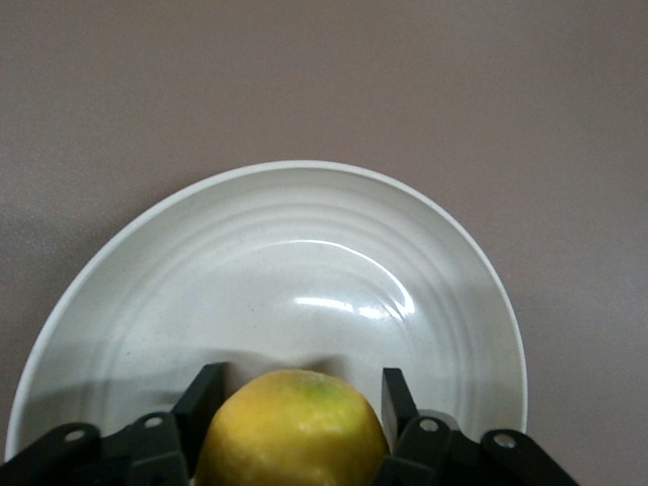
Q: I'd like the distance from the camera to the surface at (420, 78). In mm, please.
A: Roughly 197 mm.
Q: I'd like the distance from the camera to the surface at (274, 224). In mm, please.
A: Roughly 156 mm.
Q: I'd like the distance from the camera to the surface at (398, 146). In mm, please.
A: Roughly 191 mm.
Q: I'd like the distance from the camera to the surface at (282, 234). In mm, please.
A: Roughly 158 mm.
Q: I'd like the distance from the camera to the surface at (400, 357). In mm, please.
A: Roughly 175 mm.
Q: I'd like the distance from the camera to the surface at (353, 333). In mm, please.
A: Roughly 170 mm.
